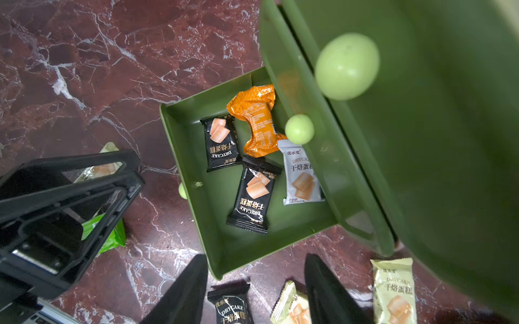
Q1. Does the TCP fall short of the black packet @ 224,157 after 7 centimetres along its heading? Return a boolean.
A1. True

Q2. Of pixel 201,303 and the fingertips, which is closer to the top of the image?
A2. The fingertips

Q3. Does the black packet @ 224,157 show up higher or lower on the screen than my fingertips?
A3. Higher

